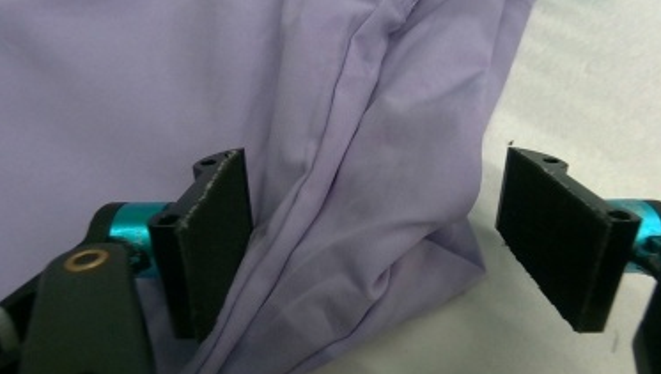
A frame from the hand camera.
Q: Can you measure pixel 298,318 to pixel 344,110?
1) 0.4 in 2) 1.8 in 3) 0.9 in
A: 2) 1.8 in
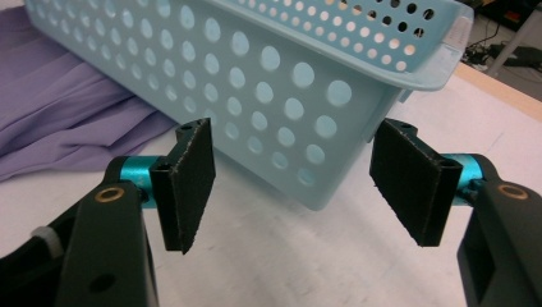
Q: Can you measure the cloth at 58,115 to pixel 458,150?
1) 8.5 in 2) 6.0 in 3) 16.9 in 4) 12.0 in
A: 4) 12.0 in
